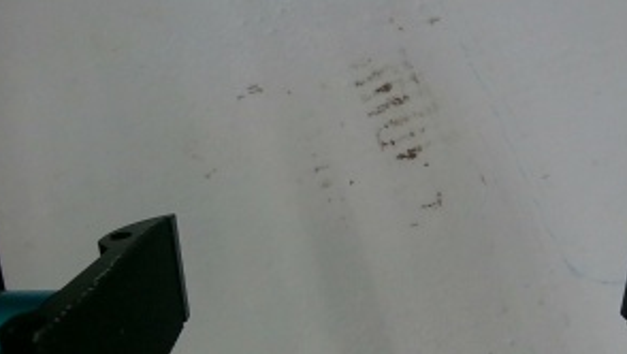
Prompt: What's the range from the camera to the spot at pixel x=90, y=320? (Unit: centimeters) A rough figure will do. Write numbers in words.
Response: seven centimetres

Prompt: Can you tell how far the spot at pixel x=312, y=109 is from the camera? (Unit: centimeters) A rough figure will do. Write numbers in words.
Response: twenty-nine centimetres

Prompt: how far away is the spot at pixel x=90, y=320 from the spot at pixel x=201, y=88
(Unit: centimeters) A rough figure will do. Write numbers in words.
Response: twenty-four centimetres

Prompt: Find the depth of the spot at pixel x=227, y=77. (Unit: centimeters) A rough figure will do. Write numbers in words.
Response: thirty centimetres

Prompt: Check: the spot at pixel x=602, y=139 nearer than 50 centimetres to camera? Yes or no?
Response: yes

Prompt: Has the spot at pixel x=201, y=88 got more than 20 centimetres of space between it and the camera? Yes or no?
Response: yes

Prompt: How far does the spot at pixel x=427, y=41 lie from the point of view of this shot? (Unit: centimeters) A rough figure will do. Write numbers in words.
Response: thirty centimetres

